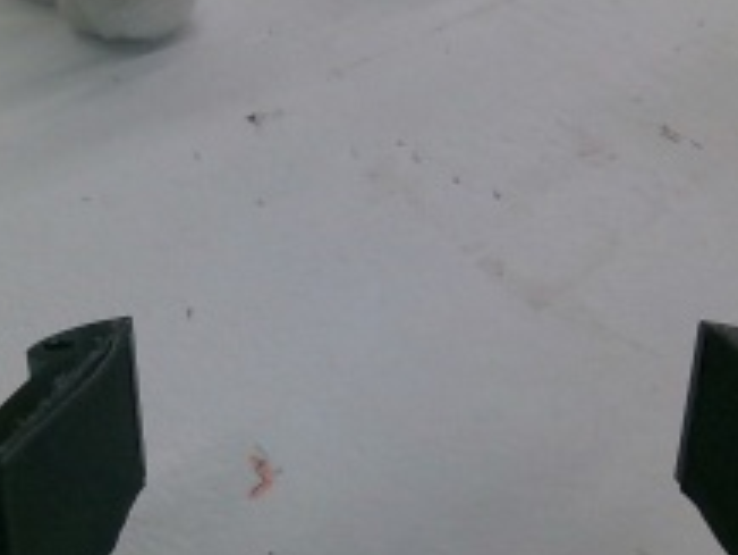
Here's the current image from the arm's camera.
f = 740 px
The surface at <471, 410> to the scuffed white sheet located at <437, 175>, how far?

3.7 in

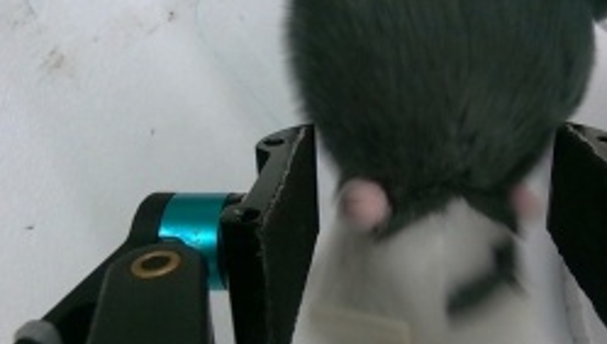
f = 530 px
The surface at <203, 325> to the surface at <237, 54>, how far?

7.2 in

